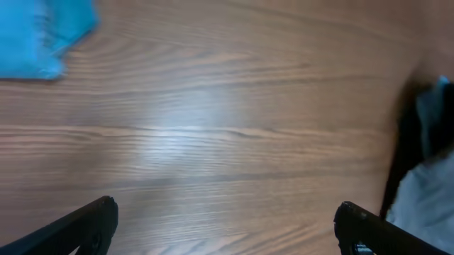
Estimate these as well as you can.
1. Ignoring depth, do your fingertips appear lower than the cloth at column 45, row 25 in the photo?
Yes.
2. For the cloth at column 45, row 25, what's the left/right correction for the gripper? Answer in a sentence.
The side-to-side move that centers the gripper on the cloth at column 45, row 25 is 7.7 inches left.
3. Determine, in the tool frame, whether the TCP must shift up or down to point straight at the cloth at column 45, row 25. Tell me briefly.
The gripper should go up.
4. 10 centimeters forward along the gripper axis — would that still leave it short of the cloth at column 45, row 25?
Yes
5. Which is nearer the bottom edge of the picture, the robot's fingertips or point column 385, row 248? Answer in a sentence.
Point column 385, row 248 is closer to the bottom edge than the robot's fingertips.
